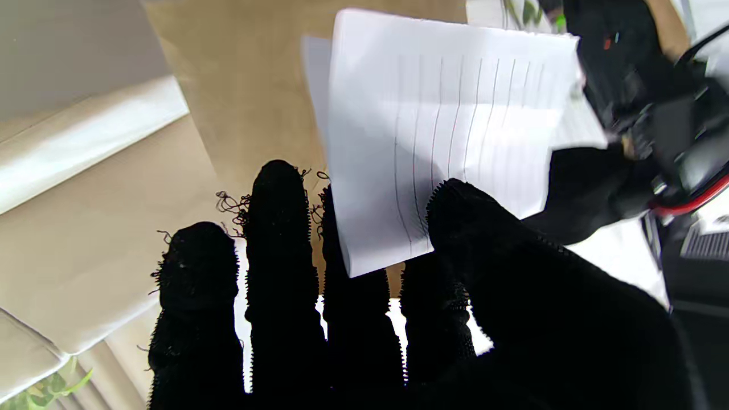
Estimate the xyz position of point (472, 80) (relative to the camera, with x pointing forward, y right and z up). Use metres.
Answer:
(0.098, 0.036, 0.039)

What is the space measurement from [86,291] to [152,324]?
3.76 inches

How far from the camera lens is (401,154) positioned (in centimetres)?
9.2

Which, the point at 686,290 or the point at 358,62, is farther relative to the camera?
the point at 686,290

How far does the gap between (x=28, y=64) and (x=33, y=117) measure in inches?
5.00

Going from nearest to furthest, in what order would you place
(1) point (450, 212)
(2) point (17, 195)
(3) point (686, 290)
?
(1) point (450, 212), (2) point (17, 195), (3) point (686, 290)

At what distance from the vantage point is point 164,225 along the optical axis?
0.459m

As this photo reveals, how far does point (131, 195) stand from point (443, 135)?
49.8cm

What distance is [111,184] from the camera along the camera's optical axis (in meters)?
0.438

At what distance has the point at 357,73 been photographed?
0.273ft

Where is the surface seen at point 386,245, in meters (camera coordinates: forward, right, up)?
(0.098, 0.009, -0.013)

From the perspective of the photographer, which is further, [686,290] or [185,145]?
[686,290]

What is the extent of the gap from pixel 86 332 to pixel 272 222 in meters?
0.503

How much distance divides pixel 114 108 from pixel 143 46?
12.7 cm

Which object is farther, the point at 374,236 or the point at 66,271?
the point at 66,271

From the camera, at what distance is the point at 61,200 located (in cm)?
41.6

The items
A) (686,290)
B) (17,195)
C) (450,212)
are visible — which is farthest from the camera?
(686,290)

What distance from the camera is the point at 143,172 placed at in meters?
0.453

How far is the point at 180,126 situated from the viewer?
472mm

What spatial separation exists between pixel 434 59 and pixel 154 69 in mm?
444

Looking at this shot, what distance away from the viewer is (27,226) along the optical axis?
402 mm

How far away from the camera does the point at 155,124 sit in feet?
1.496

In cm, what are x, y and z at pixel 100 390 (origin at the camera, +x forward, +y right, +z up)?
(43.2, -36.5, -26.4)
